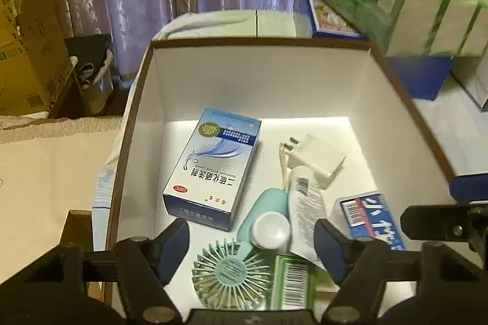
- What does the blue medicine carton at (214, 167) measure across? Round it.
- 7 cm
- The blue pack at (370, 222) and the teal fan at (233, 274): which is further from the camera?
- The blue pack
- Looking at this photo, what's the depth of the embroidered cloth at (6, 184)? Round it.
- 61 cm
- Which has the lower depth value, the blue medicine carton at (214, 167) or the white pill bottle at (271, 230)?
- The white pill bottle
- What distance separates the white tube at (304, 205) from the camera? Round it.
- 26 cm
